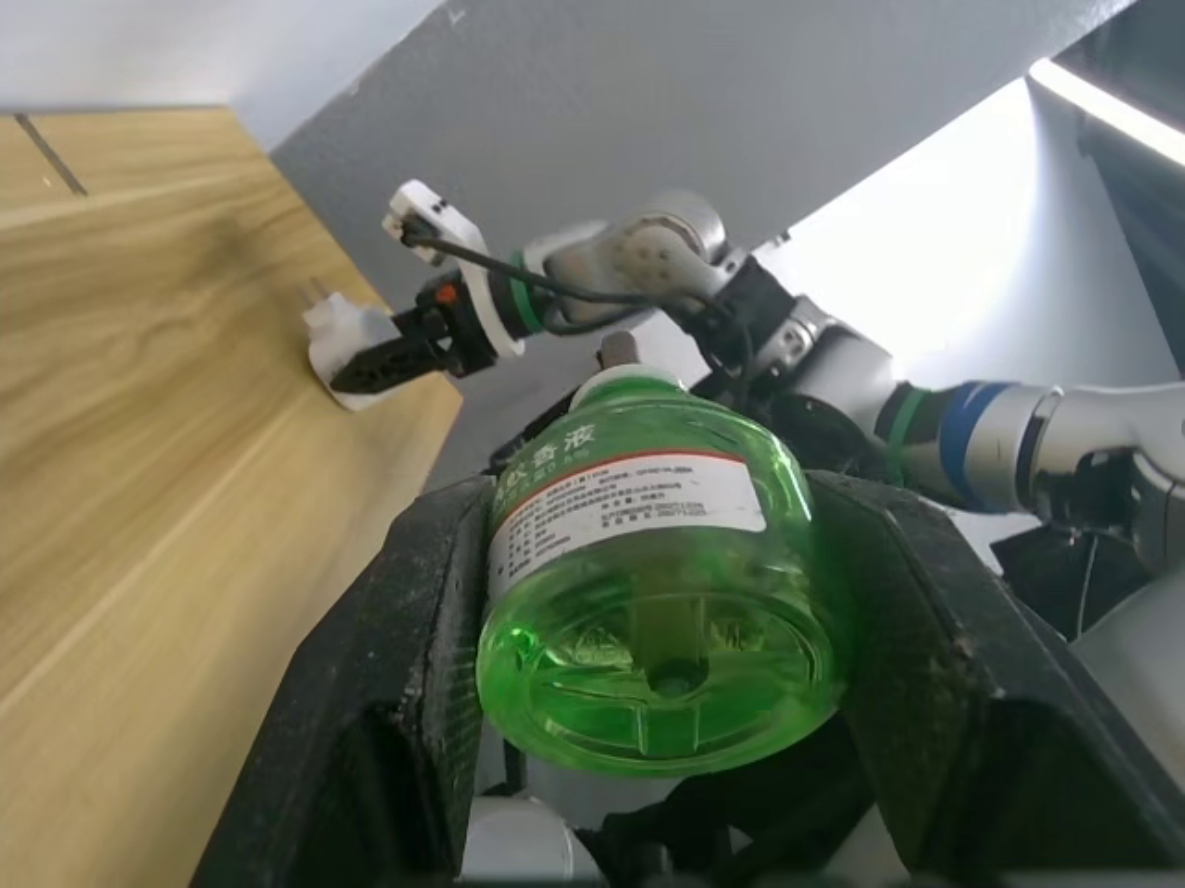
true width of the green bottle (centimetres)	3.5
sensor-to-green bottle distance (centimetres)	6.8
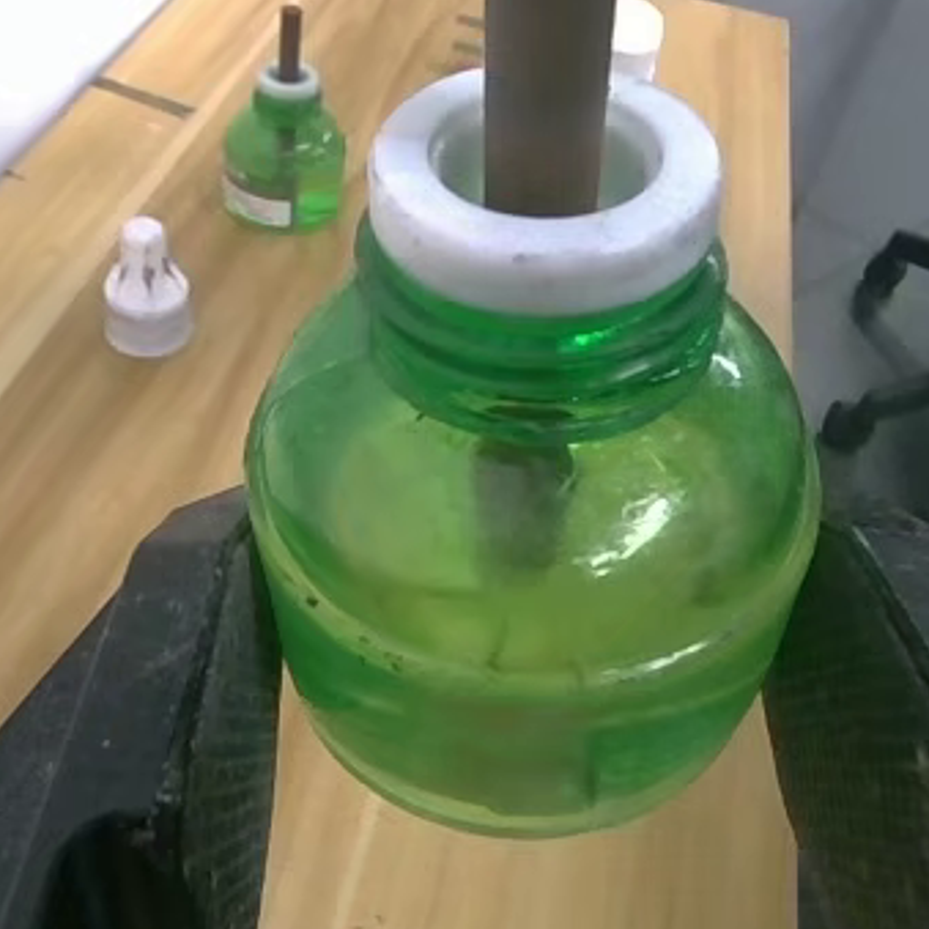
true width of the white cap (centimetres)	2.5
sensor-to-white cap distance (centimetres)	32.6
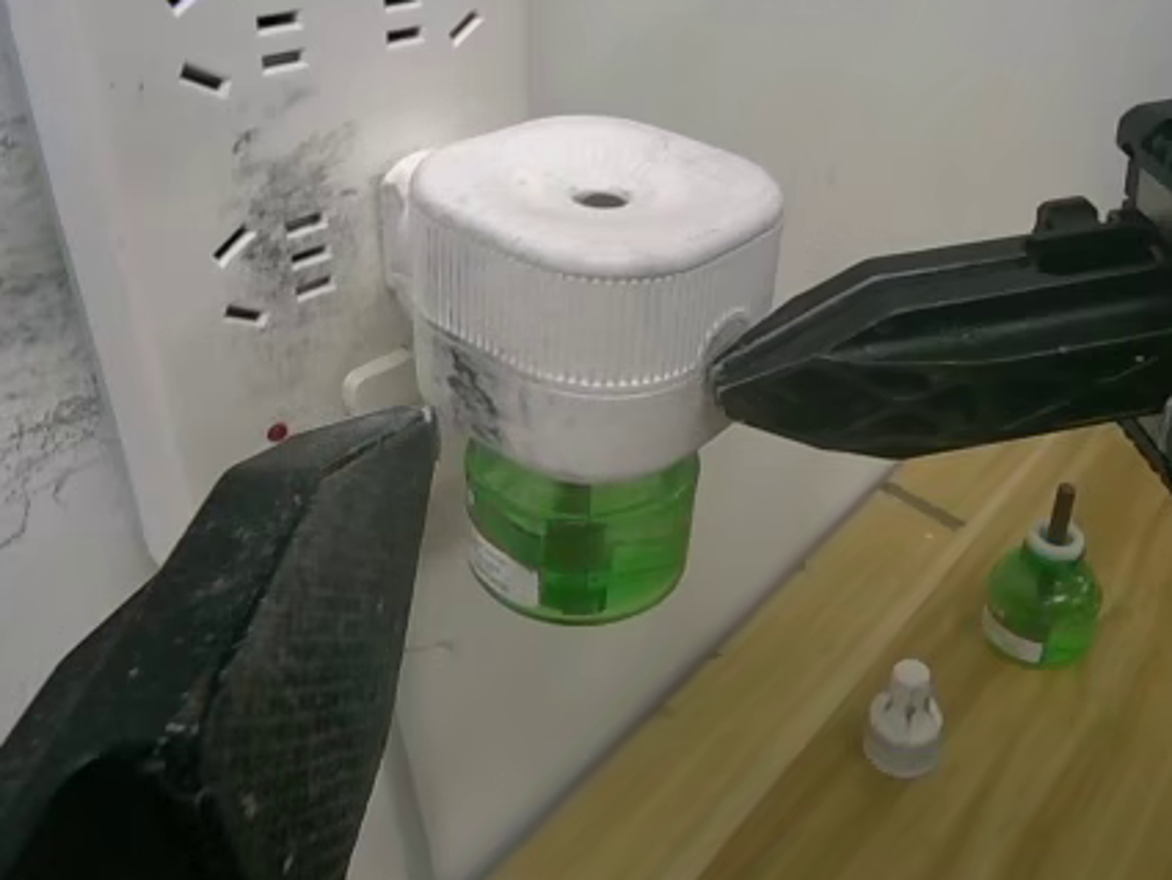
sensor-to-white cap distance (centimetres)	37.4
